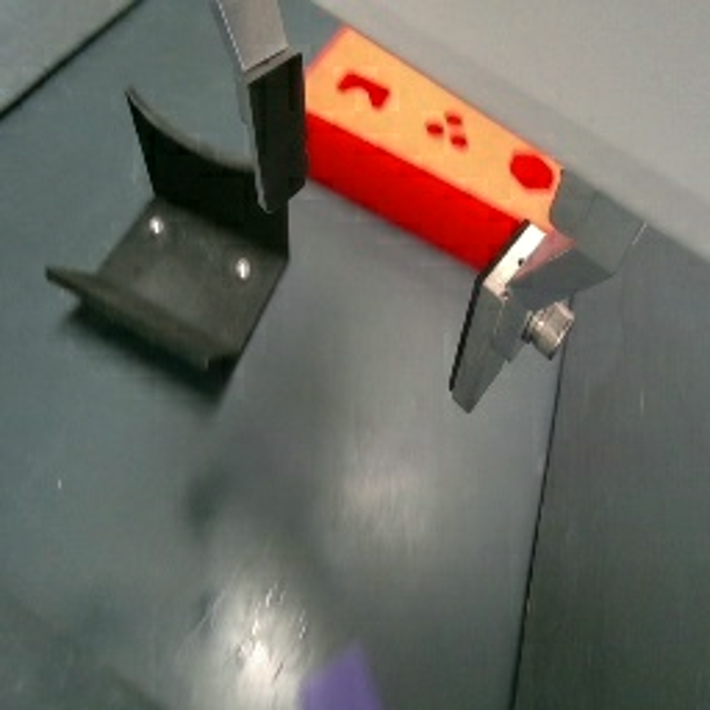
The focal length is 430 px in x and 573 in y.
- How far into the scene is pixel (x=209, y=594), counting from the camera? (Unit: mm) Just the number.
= 232
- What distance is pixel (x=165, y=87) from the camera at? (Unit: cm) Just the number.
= 41.9
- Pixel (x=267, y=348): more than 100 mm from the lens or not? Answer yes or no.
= yes
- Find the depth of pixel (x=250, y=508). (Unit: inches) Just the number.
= 10.0
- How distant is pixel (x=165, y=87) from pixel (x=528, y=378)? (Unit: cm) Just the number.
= 38.7
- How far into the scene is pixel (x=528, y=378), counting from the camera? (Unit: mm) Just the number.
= 304
